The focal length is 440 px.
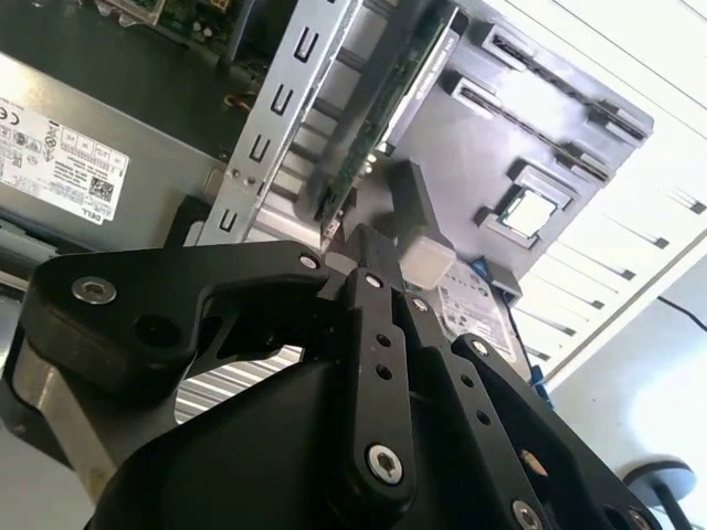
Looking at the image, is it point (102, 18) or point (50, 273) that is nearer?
point (50, 273)

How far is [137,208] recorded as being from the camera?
0.211 m

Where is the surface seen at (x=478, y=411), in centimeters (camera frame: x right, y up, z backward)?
(2.4, -2.8, -8.3)

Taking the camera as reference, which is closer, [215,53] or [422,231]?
[422,231]

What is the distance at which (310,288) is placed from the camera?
10.9 centimetres

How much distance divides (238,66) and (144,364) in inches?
11.79

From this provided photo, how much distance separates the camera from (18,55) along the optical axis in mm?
180

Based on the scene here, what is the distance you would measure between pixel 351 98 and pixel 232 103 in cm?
10.3

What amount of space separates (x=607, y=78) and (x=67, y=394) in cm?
37.4

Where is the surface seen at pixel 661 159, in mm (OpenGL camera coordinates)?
(249, 85, -349)

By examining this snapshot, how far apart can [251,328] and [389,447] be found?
0.166ft

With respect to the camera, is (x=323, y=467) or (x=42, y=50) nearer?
(x=323, y=467)

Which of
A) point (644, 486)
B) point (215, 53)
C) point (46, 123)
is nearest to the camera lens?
point (46, 123)

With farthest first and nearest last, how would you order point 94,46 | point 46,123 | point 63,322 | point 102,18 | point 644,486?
point 644,486 → point 102,18 → point 94,46 → point 46,123 → point 63,322

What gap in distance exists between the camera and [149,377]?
0.065 meters

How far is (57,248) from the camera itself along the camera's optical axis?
216 mm

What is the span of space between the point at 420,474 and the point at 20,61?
0.714 feet

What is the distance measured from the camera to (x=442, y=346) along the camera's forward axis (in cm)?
11.0

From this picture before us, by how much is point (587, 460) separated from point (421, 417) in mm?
35

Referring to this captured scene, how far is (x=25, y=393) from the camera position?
0.242ft

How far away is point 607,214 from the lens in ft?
1.233

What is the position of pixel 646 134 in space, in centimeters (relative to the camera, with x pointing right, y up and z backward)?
(20.9, 9.3, -30.7)

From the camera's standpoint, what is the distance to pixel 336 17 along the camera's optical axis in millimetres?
153
